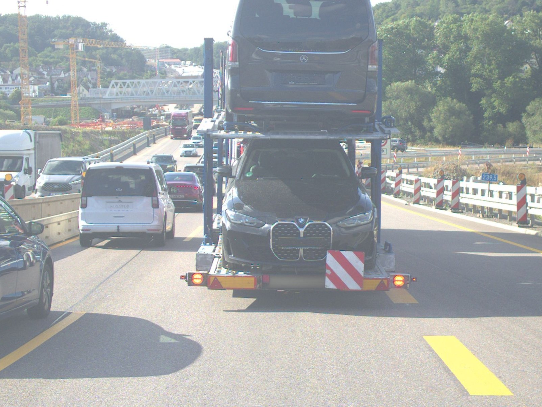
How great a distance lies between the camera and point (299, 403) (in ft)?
26.0

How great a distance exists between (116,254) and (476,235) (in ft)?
33.5

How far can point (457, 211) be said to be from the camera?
41526 mm

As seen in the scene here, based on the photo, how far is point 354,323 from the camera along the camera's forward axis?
12547mm

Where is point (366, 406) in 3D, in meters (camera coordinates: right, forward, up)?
(0.64, 7.82, -1.36)

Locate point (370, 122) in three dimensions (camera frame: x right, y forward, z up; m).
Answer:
(1.21, 14.03, 0.97)

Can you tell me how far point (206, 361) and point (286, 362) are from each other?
0.68 m

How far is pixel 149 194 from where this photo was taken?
24140mm

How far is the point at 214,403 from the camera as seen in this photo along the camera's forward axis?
7.91 metres

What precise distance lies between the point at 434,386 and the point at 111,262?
1276 cm

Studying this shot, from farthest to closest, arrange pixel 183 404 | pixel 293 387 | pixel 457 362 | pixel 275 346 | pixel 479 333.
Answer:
1. pixel 479 333
2. pixel 275 346
3. pixel 457 362
4. pixel 293 387
5. pixel 183 404

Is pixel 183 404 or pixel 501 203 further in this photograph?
pixel 501 203

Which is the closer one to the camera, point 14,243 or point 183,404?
point 183,404

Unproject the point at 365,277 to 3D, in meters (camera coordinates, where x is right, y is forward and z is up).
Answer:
(1.04, 12.78, -0.81)

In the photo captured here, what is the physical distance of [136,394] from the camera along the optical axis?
830 cm

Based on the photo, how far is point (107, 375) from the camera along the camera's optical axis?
904 cm

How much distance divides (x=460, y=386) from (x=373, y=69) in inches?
221

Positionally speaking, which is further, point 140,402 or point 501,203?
point 501,203

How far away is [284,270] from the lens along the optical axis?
14683 mm

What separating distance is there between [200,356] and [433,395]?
8.45 ft

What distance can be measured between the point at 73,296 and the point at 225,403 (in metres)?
7.37

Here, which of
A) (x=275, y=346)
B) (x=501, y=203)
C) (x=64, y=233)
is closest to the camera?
(x=275, y=346)

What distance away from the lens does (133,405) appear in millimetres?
7847
